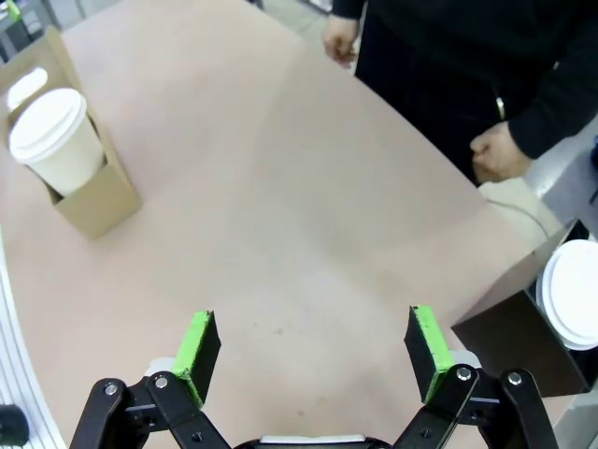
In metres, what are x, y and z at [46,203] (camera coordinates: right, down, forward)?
(-0.375, -0.041, 0.405)

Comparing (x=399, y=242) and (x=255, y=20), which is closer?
(x=399, y=242)

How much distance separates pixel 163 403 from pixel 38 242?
1.445ft

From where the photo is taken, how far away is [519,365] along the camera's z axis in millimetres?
246

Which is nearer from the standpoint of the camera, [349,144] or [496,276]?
[496,276]

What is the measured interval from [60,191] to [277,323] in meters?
0.276

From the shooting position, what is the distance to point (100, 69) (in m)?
0.537

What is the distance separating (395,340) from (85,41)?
868mm

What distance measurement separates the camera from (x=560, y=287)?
20.0 centimetres

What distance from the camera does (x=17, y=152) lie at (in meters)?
0.237

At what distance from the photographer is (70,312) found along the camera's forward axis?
1.108 ft

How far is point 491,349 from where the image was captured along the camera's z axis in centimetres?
27.6

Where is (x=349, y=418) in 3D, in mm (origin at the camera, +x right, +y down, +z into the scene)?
(49, 182, 294)

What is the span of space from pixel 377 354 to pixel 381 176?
215 millimetres

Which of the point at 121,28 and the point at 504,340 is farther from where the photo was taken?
the point at 121,28

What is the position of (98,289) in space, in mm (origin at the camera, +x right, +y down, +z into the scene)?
(-238, 69, 351)

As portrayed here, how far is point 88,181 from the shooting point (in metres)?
0.314

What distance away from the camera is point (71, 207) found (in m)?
0.320

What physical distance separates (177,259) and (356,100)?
33.3 centimetres

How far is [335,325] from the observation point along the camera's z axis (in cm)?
33.6

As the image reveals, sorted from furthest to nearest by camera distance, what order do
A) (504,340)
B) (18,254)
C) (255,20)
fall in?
1. (255,20)
2. (18,254)
3. (504,340)

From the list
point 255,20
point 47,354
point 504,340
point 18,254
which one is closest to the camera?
point 504,340

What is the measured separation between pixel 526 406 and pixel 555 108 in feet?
1.356
